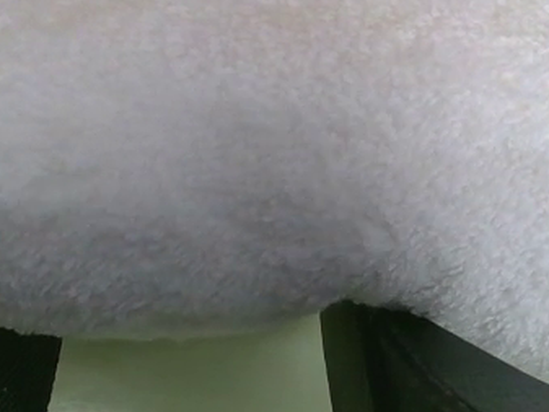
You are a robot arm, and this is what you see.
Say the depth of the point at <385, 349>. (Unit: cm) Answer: 10.0 cm
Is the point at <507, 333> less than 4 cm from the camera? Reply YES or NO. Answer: NO
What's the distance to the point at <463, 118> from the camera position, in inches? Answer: 4.0 in
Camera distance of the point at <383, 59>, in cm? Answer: 10.0 cm
